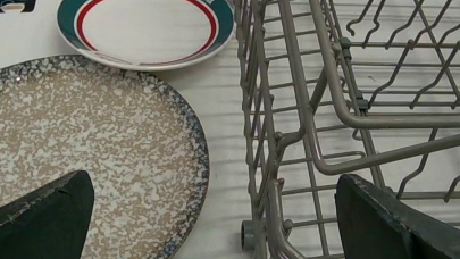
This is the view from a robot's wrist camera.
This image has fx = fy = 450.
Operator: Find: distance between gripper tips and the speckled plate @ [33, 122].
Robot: The gap is 339 millimeters.
